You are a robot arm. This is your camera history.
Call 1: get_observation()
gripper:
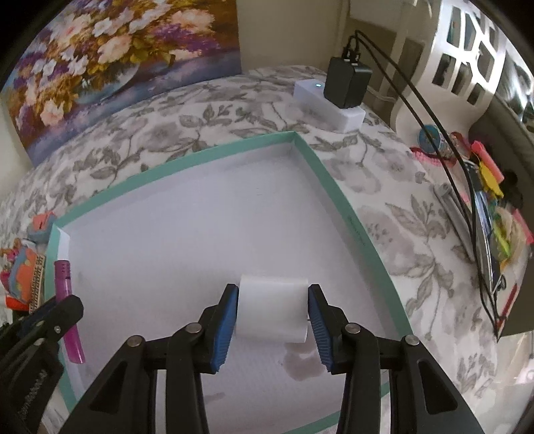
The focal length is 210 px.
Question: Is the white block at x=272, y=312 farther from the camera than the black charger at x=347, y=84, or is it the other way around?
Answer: Comparing the white block at x=272, y=312 with the black charger at x=347, y=84, the object at greater depth is the black charger.

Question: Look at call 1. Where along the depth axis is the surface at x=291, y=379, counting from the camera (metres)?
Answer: Measured from the camera, the surface at x=291, y=379 is 0.117 m away.

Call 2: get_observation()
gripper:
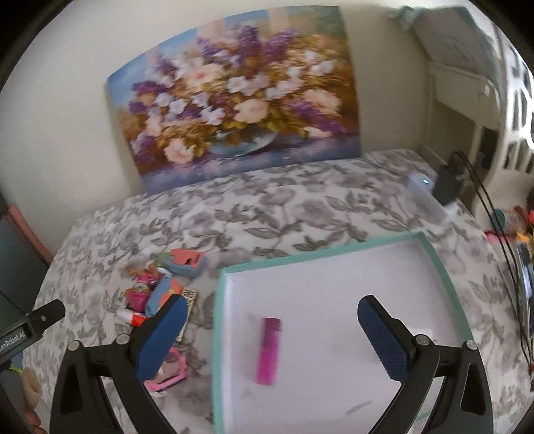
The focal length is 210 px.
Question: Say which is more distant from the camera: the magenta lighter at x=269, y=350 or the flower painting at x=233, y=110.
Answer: Of the two, the magenta lighter at x=269, y=350 and the flower painting at x=233, y=110, the farther is the flower painting.

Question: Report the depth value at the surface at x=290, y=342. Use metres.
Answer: Measured from the camera, the surface at x=290, y=342 is 0.210 m away.

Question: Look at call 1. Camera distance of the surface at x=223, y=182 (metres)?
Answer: Along the camera's viewing axis, the surface at x=223, y=182 is 0.185 m out.

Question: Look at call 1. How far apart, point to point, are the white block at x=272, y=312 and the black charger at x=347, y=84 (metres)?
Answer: In the real scene, the white block at x=272, y=312 and the black charger at x=347, y=84 are separated by 0.251 m, point to point.

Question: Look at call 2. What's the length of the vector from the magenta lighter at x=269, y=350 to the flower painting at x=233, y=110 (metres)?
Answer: The distance from the magenta lighter at x=269, y=350 to the flower painting at x=233, y=110 is 0.450 m.

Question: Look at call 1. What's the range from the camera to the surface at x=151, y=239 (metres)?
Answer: The range from the camera to the surface at x=151, y=239 is 0.158 m.

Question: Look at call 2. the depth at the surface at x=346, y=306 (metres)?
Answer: The camera depth at the surface at x=346, y=306 is 0.225 m.

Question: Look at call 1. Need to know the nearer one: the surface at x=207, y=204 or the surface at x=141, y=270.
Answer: When the surface at x=207, y=204 and the surface at x=141, y=270 are compared by distance to the camera, the closer is the surface at x=141, y=270.

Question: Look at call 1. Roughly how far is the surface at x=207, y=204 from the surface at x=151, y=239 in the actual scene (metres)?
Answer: Measured point to point, the surface at x=207, y=204 and the surface at x=151, y=239 are 0.060 m apart.

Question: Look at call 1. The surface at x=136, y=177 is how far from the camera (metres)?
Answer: In camera coordinates, the surface at x=136, y=177 has a depth of 0.155 m.

